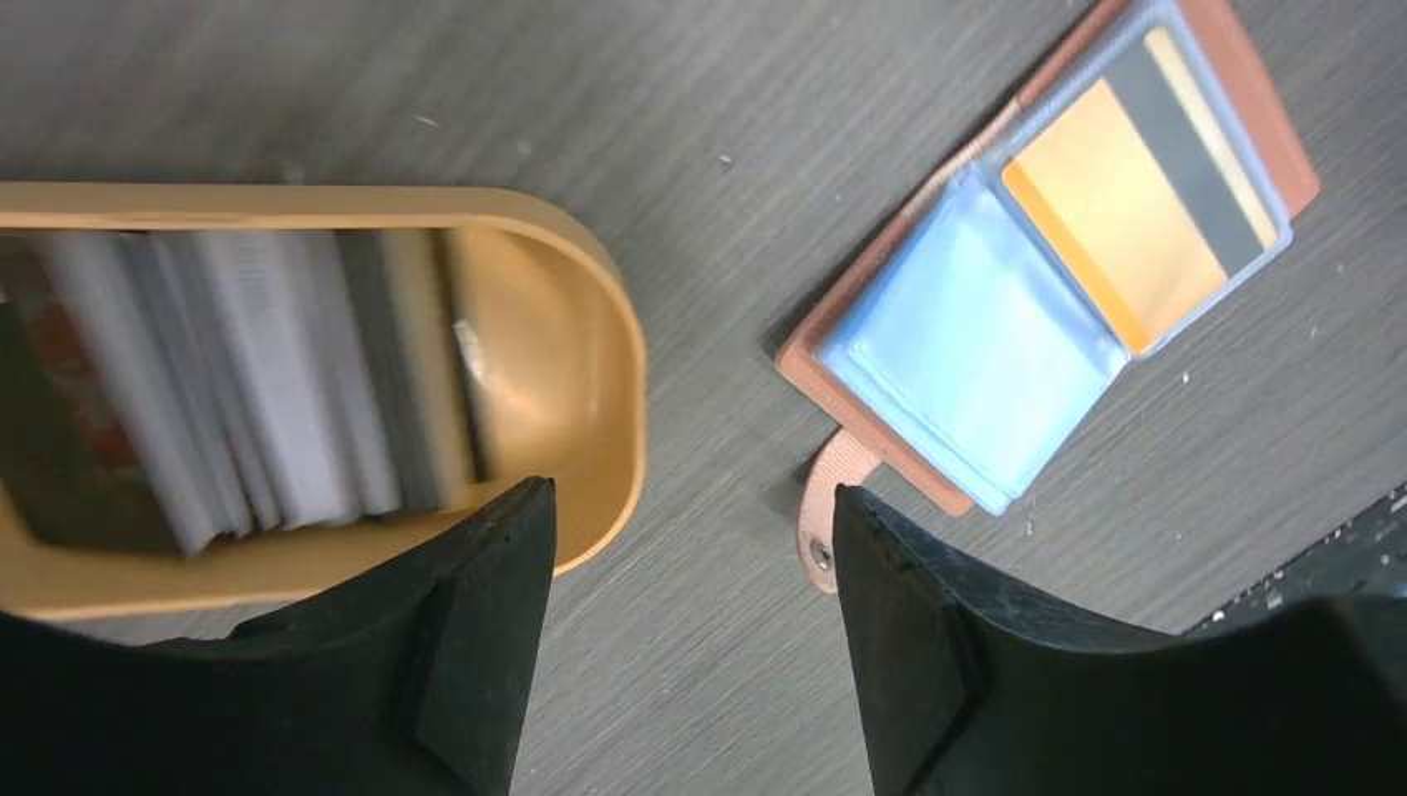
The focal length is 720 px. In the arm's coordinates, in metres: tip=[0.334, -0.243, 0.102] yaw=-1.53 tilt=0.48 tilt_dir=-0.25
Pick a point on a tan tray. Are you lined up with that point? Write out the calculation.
Tan tray: at (555, 315)
Where the gripper would land: (658, 357)
Error right in the image: about -0.029 m
Error up in the image: about 0.020 m
Image right, in the arm's axes = (cos(yaw), sin(yaw)) = (cos(-1.53), sin(-1.53)) = (0.041, -0.999)
Image up, in the arm's axes = (-sin(yaw), cos(yaw)) = (0.999, 0.041)
Move = error right * image right + error up * image up = -0.029 * (0.041, -0.999) + 0.020 * (0.999, 0.041) = (0.019, 0.030) m
Goal = tip + move = (0.334, -0.243) + (0.019, 0.030) = (0.353, -0.213) m
Distance to move = sqrt(0.019^2 + 0.030^2) = 0.036 m
Lined up (within 0.02 m)? 0.036 >= 0.02, so no
